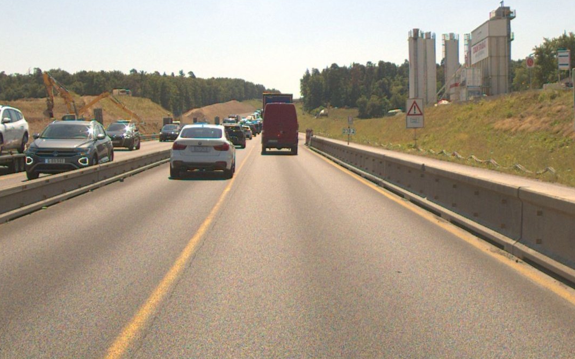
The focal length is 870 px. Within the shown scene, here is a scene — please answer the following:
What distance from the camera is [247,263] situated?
982 cm

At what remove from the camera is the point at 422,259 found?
1018 centimetres

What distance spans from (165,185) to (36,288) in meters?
13.8

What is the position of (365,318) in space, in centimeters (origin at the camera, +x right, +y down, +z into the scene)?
(62, 106, 706)

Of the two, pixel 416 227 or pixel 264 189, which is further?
pixel 264 189

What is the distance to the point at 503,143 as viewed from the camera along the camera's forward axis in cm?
4815

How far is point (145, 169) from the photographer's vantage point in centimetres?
2850

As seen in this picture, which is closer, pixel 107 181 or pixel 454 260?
pixel 454 260

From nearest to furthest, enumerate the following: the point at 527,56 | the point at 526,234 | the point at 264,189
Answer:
the point at 526,234
the point at 264,189
the point at 527,56

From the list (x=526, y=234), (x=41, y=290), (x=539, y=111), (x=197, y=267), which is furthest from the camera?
(x=539, y=111)

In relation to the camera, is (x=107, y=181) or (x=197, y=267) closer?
(x=197, y=267)

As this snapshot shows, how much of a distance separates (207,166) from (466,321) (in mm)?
17382

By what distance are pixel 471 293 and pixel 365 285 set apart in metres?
1.02

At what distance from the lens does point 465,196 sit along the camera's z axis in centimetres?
1371

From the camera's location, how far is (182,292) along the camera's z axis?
26.5 feet

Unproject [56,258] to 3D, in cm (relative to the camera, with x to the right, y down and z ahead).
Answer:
(-261, 85, 995)

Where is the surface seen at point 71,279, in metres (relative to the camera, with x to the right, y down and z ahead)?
(-2.11, 0.93, 8.62)

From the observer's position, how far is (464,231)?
1294cm

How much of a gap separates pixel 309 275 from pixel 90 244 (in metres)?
3.53

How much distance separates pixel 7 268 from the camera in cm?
923

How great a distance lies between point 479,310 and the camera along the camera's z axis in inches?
290

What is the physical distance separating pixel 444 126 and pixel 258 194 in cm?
5145

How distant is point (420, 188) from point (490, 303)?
393 inches
